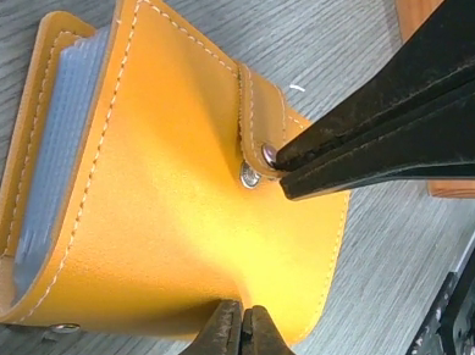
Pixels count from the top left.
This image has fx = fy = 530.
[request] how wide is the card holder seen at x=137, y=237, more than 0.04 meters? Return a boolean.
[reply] true
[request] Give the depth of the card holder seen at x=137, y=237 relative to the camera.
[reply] 11.6 centimeters
